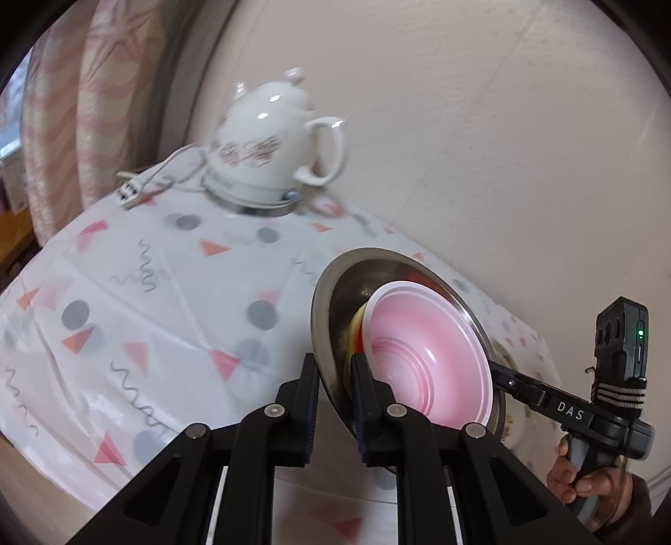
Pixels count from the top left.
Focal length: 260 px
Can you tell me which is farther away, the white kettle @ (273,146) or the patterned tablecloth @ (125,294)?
It's the white kettle.
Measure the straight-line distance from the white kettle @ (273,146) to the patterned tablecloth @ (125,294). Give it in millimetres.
Approximately 222 millimetres.
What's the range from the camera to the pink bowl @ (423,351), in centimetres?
That's 18.8 centimetres.
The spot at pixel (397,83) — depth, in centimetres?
That's 30.3 centimetres.
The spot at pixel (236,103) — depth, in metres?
It's about 0.239 metres away.
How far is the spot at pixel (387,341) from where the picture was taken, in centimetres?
About 18.5 centimetres from the camera.
